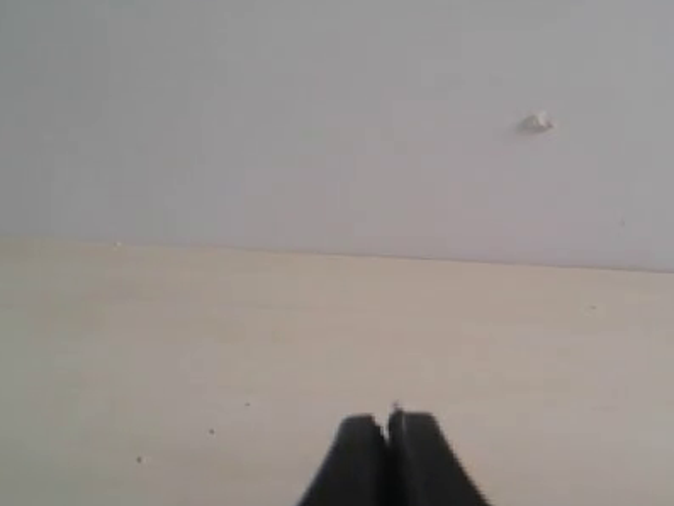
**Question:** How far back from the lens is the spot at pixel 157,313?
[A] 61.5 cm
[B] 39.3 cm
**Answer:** A

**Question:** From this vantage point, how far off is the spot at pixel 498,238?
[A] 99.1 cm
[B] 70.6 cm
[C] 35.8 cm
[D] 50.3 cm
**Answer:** B

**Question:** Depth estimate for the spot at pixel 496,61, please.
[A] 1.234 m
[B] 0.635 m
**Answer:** B

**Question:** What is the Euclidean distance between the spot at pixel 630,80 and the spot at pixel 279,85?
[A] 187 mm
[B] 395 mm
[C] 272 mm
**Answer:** C

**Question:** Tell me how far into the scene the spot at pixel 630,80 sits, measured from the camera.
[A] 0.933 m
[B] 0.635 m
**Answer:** B

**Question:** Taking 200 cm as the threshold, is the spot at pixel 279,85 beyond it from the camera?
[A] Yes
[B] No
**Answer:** B

